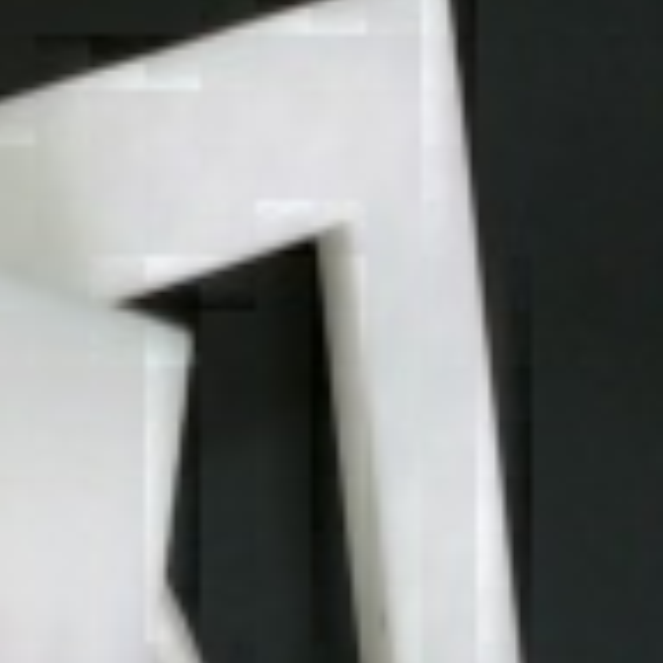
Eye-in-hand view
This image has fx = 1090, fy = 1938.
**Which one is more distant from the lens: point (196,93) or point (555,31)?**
Point (555,31)

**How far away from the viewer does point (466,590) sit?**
17.9 centimetres

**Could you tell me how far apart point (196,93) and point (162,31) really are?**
3.3 centimetres

